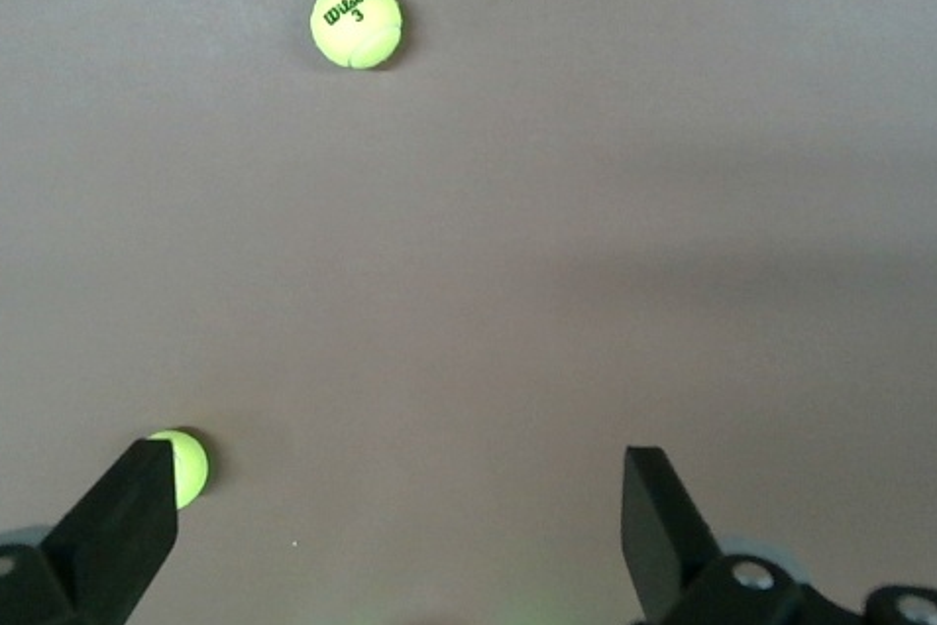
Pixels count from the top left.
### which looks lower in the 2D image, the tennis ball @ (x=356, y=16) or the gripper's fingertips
In the 2D image, the gripper's fingertips appear lower than the tennis ball @ (x=356, y=16).

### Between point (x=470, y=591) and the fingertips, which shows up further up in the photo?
In the photo, the fingertips appear further up.

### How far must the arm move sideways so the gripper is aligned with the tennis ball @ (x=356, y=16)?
About 5.8 centimetres to the left.

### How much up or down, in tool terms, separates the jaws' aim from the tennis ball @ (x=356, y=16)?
Should be 16.3 centimetres up.

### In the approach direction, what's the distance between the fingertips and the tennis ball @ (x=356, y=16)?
41.4 centimetres in the pointing direction.

